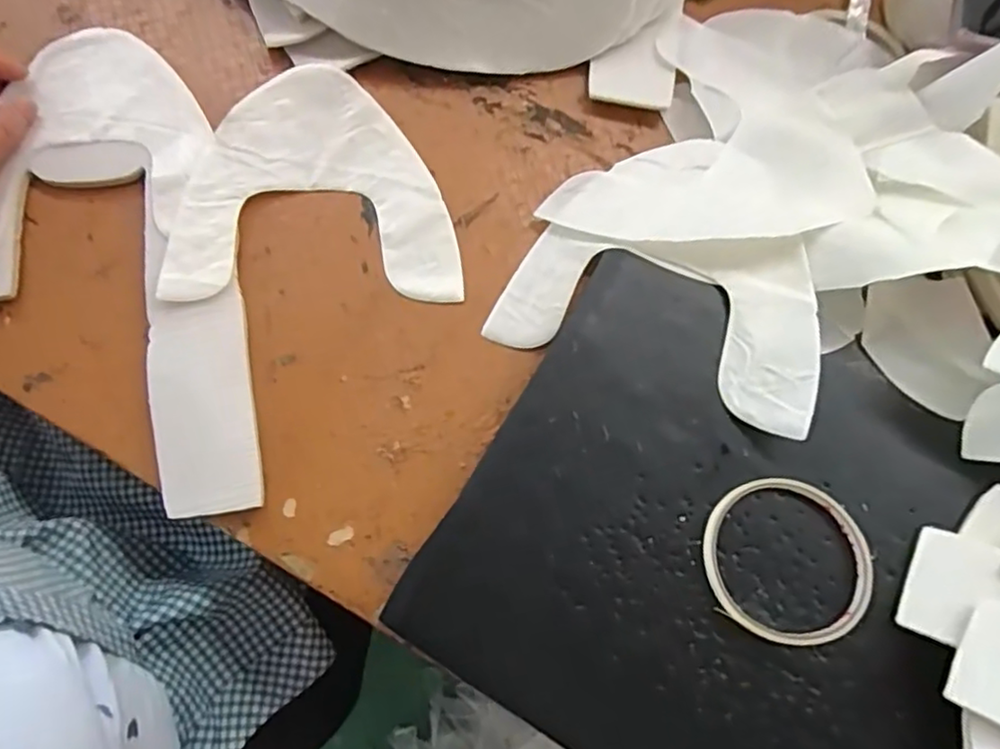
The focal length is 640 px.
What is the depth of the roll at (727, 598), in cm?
34.1
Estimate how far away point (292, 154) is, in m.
0.415
